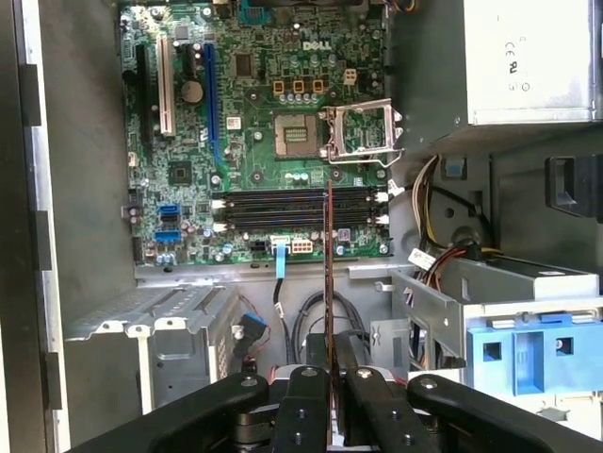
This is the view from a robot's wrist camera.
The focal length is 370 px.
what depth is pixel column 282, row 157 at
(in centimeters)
About 35.0 centimeters.
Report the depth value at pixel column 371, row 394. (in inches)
Roughly 4.0 inches from the viewpoint.
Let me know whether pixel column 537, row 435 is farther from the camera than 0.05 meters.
Yes
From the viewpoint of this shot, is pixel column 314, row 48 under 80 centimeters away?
Yes
